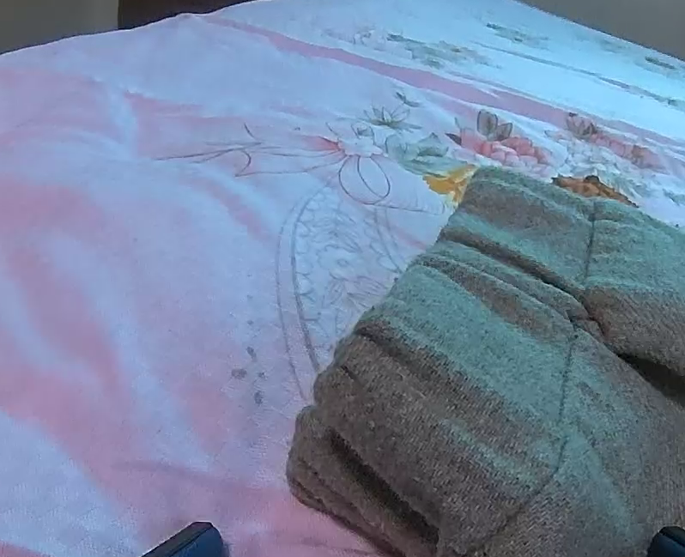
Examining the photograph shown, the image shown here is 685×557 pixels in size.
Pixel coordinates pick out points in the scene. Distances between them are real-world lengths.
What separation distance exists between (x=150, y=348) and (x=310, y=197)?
115 mm

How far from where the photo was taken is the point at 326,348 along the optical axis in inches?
7.17

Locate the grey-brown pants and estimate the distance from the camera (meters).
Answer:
[655,406], 0.144 meters

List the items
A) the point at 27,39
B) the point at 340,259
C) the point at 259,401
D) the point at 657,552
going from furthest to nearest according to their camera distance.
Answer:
the point at 27,39 → the point at 340,259 → the point at 259,401 → the point at 657,552

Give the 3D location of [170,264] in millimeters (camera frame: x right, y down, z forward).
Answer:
(-57, -6, 210)

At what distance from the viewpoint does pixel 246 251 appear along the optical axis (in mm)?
222

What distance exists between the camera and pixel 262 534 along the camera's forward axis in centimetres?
12.5

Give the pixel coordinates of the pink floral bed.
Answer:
(11, 269)

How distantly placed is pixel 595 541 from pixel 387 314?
6.5 cm

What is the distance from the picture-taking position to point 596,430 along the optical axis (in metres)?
0.131

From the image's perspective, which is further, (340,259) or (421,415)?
(340,259)

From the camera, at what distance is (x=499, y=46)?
2.208ft

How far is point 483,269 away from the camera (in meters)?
0.161

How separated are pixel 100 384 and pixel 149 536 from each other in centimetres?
5.1

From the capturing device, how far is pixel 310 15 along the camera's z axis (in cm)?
61.8

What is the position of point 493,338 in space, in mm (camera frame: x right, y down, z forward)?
(34, 13, 141)

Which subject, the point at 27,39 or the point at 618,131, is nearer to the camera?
the point at 618,131

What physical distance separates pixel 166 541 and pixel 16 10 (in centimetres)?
215.8

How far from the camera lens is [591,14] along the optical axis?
1468mm
